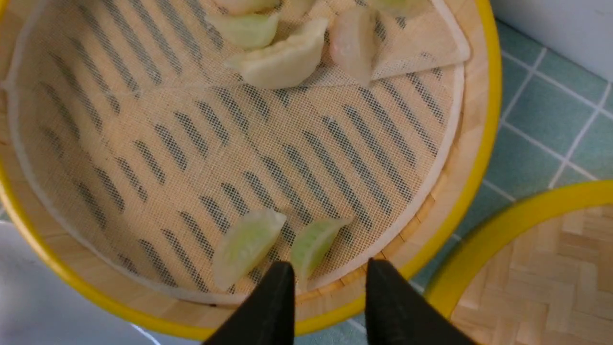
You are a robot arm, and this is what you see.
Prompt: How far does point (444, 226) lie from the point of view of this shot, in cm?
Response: 21.5 centimetres

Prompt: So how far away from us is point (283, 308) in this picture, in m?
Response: 0.092 metres

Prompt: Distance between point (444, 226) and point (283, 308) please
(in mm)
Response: 142 millimetres

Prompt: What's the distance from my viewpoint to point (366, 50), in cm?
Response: 25.1 centimetres

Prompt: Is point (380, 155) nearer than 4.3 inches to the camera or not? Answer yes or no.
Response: no

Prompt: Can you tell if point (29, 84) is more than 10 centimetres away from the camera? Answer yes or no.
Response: yes

